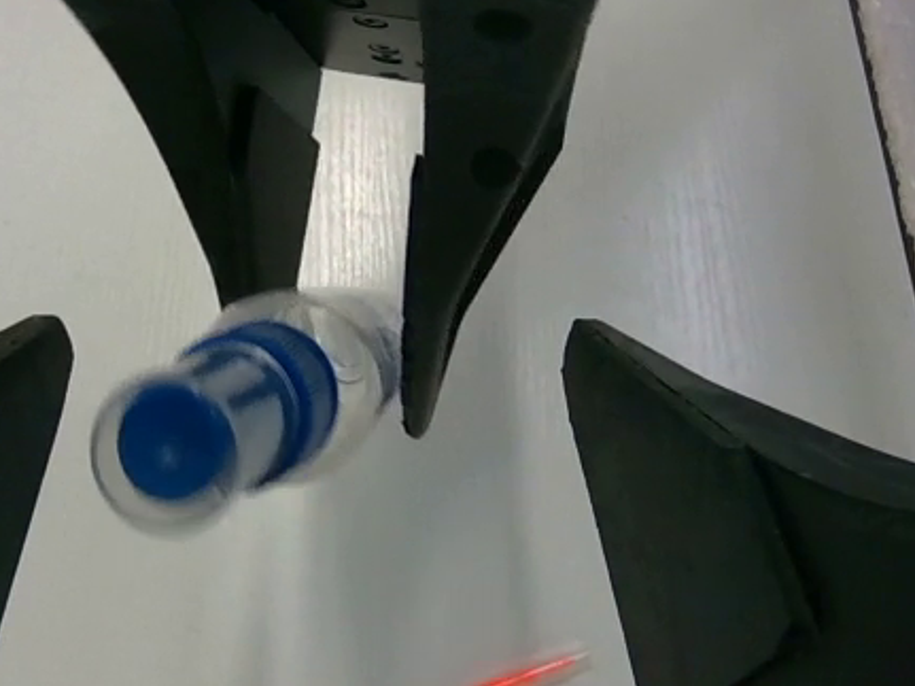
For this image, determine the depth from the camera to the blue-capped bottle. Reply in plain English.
Close to 11.0 cm.
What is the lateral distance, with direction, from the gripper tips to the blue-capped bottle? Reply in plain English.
Roughly 0.4 cm to the left for the blue-capped bottle.
